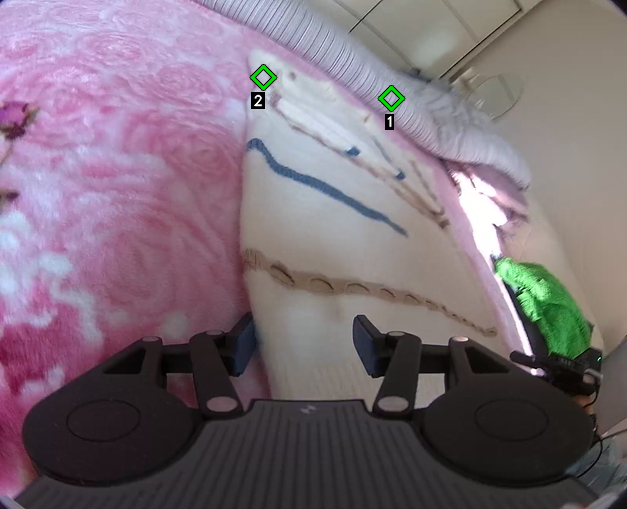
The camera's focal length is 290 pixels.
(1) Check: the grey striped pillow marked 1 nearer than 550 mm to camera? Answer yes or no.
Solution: No
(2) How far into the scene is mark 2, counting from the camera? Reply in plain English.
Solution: Along the camera's viewing axis, mark 2 is 390 mm out.
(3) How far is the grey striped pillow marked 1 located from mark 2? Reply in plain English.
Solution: In the real scene, the grey striped pillow marked 1 and mark 2 are separated by 497 mm, point to point.
